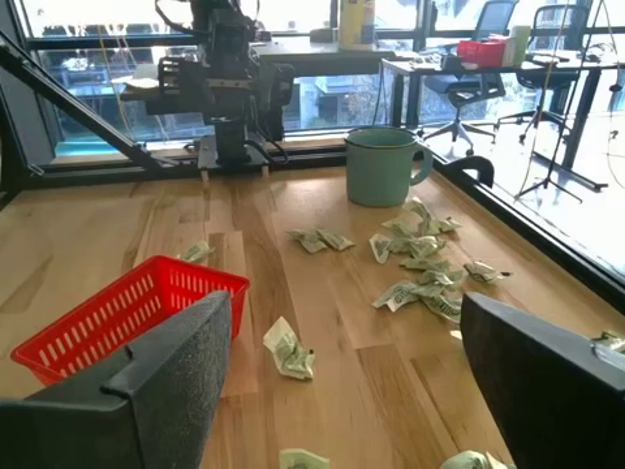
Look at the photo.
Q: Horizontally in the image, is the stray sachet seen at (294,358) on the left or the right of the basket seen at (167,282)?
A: right
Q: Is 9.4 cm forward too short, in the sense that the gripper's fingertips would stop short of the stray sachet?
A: yes
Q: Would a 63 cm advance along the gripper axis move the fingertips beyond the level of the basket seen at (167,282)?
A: yes
